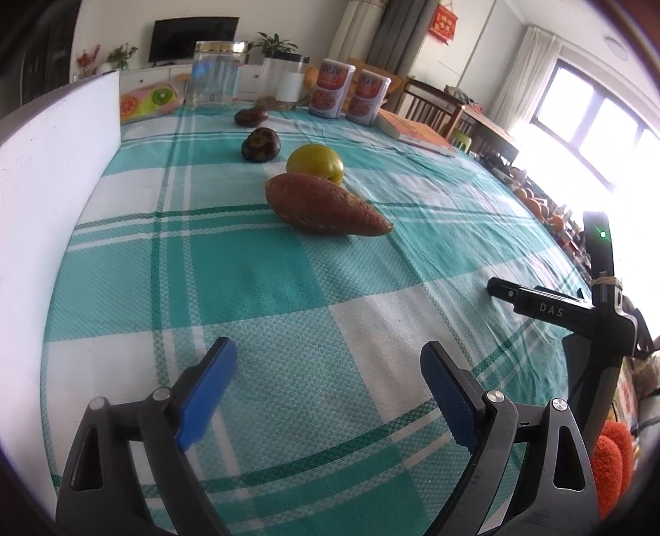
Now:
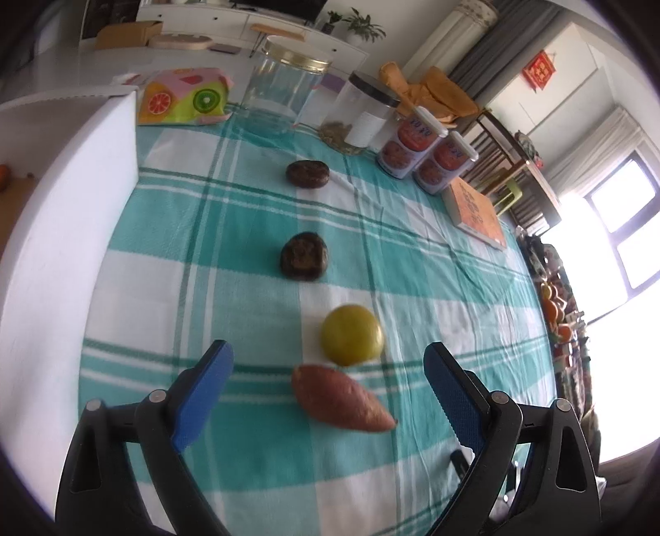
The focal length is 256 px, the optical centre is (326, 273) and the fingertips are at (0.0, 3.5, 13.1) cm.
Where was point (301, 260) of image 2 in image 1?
[257, 142]
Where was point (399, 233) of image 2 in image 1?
[342, 141]
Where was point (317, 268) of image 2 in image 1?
[271, 142]
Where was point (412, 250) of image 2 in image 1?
[359, 149]
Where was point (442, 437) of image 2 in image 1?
[465, 270]
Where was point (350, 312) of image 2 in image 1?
[307, 148]
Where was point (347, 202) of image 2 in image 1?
[289, 128]
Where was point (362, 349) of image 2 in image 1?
[327, 169]
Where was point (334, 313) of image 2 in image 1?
[291, 155]
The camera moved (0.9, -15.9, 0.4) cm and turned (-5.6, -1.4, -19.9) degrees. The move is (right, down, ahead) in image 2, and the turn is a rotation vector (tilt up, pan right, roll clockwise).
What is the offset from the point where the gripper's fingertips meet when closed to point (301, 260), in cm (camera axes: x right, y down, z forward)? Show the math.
Same point in image 1: (257, 142)
Lens distortion: too large to triangulate
Depth ≈ 21.0 cm
Right of the camera = (x − centre x) × depth / focal length = (301 − 326) × 21.0 / 256 = -2.1 cm
Down from the camera = (y − centre y) × depth / focal length = (260 − 273) × 21.0 / 256 = -1.1 cm
From the fingertips = (right, down, depth) − fingertips = (-2.1, -1.1, 21.0) − (0.0, 3.5, 13.1) = (-2.1, -4.6, 7.9) cm
Between the fingers? no
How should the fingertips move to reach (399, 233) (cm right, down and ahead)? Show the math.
Same point in image 1: (342, 141)
Lens distortion: too large to triangulate
Depth ≈ 32.5 cm
Right of the camera ≈ 9.6 cm
Down from the camera ≈ -5.3 cm
From the fingertips = (right, down, depth) − fingertips = (9.6, -5.3, 32.5) − (0.0, 3.5, 13.1) = (9.6, -8.8, 19.4) cm
Between the fingers? no
